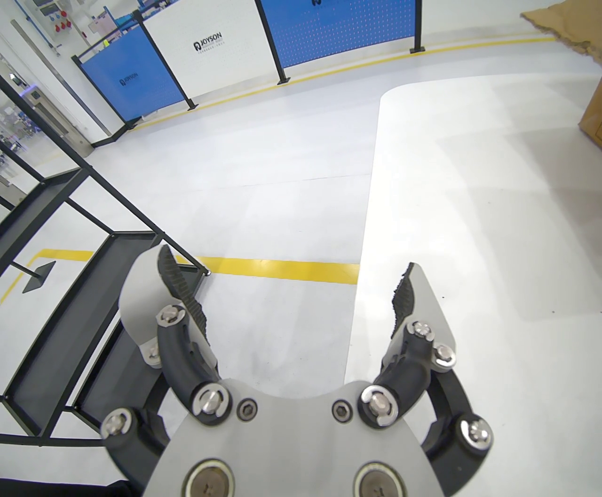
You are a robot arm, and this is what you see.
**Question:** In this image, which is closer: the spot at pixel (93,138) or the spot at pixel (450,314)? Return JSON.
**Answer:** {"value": "spot at pixel (450,314)"}

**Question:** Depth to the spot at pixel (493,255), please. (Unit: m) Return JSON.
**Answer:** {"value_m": 0.22}

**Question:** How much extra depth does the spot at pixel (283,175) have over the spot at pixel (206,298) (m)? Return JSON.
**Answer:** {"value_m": 0.37}

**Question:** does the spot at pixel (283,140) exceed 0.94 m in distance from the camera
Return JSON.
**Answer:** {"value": true}

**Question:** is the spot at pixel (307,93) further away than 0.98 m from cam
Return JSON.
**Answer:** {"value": true}

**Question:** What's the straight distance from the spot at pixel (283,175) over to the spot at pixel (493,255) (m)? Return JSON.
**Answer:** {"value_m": 1.39}

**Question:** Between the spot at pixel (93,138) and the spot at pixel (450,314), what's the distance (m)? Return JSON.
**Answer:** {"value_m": 5.04}

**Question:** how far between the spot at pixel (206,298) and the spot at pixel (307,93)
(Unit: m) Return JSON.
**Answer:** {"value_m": 2.12}

